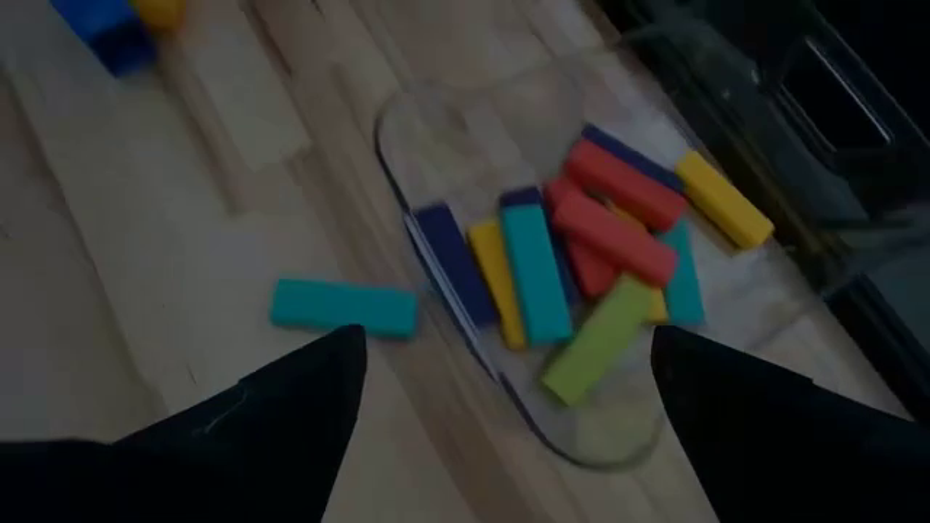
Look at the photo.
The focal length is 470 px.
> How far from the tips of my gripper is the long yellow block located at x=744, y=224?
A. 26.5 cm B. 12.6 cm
A
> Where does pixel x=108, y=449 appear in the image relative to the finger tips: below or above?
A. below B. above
A
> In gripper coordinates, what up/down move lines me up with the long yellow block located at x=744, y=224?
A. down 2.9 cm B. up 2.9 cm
A
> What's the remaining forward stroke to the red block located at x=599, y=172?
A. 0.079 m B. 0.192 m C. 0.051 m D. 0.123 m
B
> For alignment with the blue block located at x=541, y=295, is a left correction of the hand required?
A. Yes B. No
B
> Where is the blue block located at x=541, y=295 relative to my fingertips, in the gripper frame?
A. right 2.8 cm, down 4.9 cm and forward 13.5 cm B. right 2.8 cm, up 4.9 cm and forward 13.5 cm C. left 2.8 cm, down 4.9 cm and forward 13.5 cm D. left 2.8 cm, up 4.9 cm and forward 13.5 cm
A
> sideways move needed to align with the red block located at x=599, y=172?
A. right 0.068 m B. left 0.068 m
A
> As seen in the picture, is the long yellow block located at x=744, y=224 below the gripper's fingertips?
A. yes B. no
B
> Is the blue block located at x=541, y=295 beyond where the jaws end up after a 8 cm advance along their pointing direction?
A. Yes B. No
A
